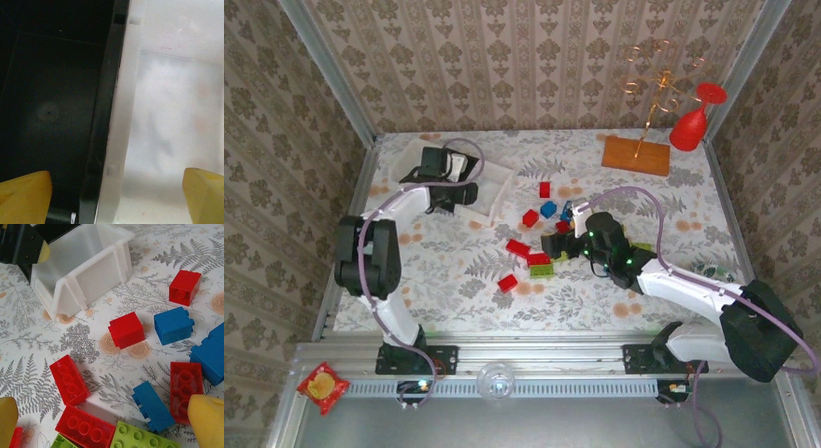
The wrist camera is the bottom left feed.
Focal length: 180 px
Would a 20 millimetres slot accommodate the red brick @ column 69, row 378 widthwise? Answer yes or no.
no
Would you say the blue brick @ column 153, row 406 is wider than 42 millimetres? Answer yes or no.
no
Measure longest side of the red brick @ column 69, row 378. Give it in millimeters.
66
Report the depth value at the red brick @ column 69, row 378. Give it in millimeters.
241
